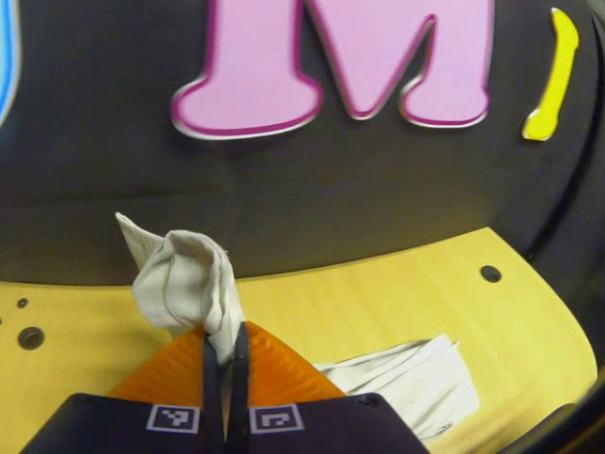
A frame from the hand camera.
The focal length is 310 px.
[request] the surface at x=432, y=288 further from lens than the surface at x=201, y=284
A) Yes
B) No
[reply] A
[request] how far apart the surface at x=74, y=338 and the surface at x=84, y=320
A) 0.04 m
B) 0.01 m
C) 0.02 m
[reply] A
[request] What's the depth of the surface at x=312, y=273 in this frame?
A) 0.30 m
B) 0.52 m
[reply] B
[request] I need to know: is the surface at x=0, y=184 nearer the camera than the surface at x=423, y=137 is?
A) No
B) Yes
[reply] B
[request] Is the surface at x=84, y=320 at less than 0.2 m from the camera?
A) Yes
B) No
[reply] B
[request] What's the distance to the surface at x=74, y=338 from the camera position?
A) 0.17 m
B) 0.32 m
[reply] B
